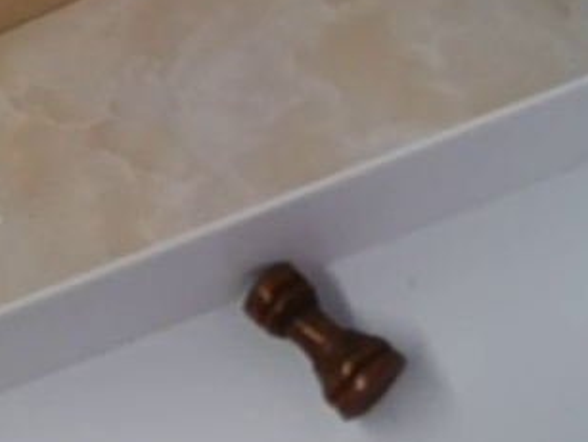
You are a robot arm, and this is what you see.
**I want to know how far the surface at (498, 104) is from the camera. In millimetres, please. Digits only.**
220

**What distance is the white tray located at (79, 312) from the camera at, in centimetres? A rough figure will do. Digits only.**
18

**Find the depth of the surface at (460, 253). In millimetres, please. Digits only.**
205

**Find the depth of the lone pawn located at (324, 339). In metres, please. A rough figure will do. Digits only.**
0.19

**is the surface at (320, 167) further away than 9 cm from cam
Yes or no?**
yes

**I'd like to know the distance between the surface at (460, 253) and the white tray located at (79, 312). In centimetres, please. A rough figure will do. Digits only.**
8

